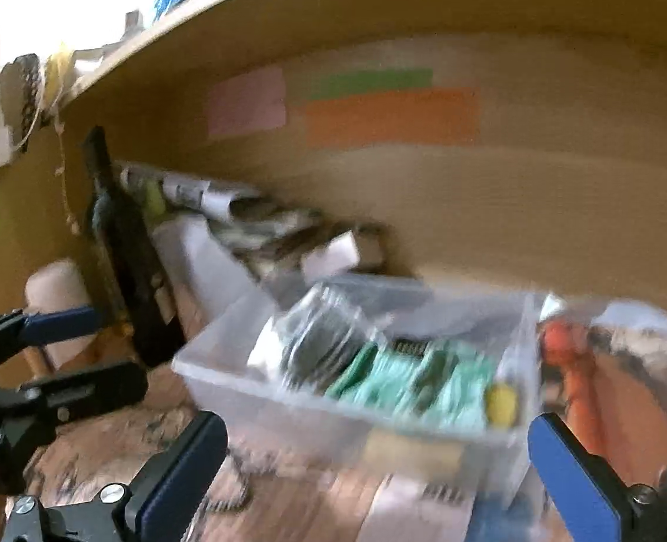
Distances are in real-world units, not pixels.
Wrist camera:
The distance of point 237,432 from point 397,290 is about 0.19m.
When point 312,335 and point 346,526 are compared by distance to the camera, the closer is point 346,526.
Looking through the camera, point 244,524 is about 0.19m away.
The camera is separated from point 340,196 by 0.45m.
